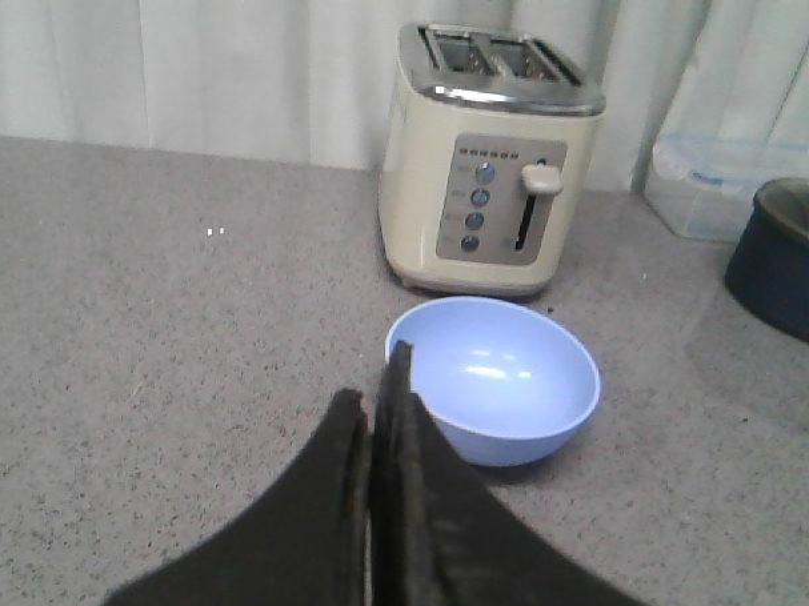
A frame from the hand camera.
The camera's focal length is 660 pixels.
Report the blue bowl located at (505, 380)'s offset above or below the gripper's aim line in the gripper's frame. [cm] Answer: down: 14.5
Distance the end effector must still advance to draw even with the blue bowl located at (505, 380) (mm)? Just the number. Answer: 308
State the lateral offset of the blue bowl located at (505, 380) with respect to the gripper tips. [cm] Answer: right: 9.0
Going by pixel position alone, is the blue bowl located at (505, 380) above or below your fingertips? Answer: above
